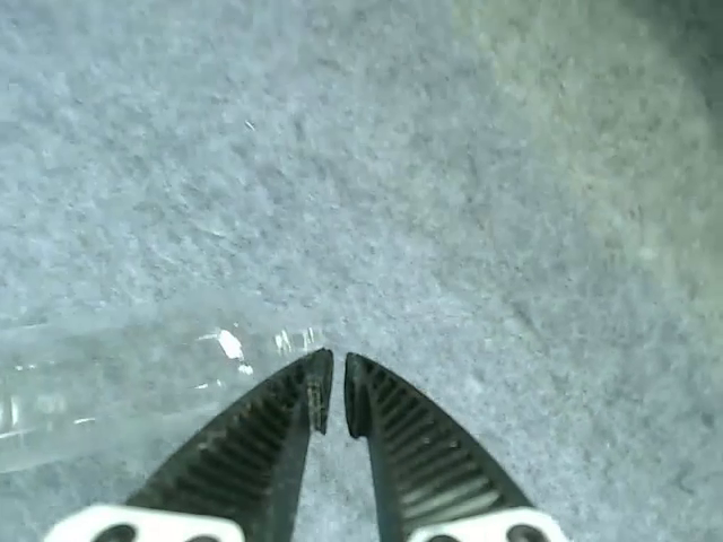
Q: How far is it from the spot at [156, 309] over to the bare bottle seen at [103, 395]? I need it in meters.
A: 0.035 m
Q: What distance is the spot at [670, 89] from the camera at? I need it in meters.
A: 0.200 m
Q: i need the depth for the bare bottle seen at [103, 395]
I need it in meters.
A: 0.178 m
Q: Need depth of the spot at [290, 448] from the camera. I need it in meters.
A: 0.096 m
